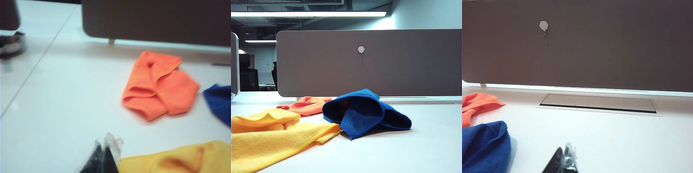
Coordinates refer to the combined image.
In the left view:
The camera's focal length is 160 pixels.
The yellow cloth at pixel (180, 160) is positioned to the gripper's right.
